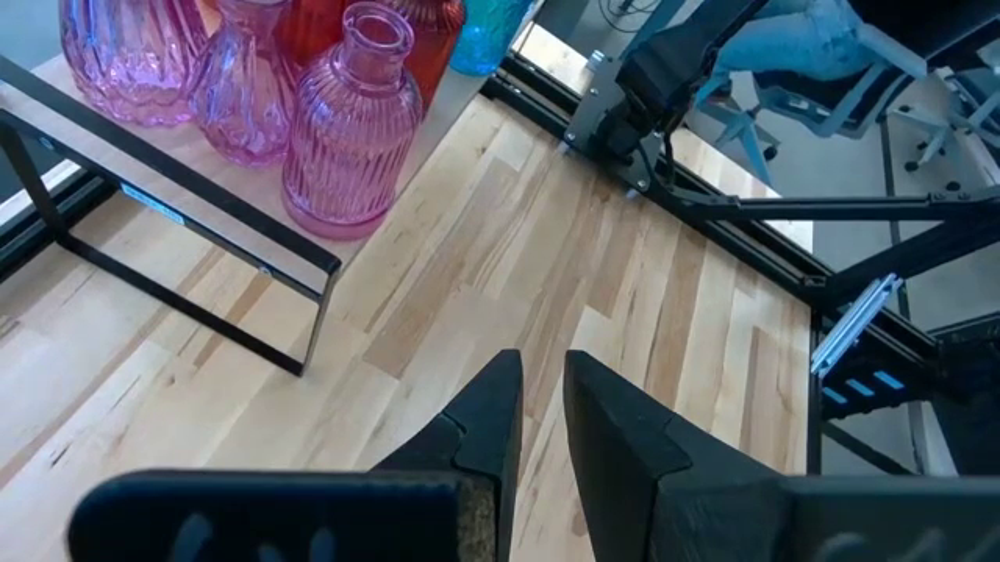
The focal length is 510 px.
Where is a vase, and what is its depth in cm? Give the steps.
Pixel: (360, 111)
Edges: (297, 102), (411, 140)
Apparent size = sqrt((411 - 297)**2 + (140 - 102)**2) = 120 px
Actual size ~ 5.5 cm
Depth = focal length * actual size / apparent size = 510 * 5.5 / 120 = 23.4 cm
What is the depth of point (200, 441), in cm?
35.5
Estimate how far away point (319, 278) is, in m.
0.275
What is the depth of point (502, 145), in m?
0.604
